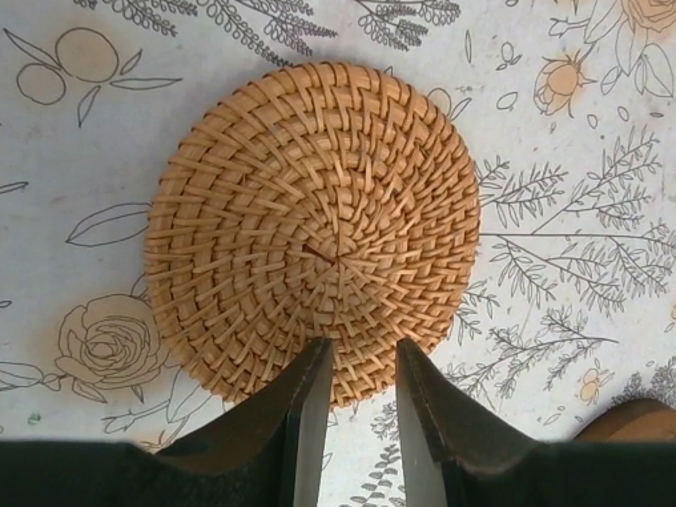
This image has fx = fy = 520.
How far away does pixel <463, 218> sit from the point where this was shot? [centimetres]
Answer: 15.4 cm
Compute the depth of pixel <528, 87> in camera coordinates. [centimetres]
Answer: 16.1 cm
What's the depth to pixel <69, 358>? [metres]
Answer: 0.128 m
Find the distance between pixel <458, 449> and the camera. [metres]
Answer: 0.069 m
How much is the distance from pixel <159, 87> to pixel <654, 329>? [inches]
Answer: 8.9 in
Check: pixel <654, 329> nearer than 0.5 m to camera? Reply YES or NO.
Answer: YES
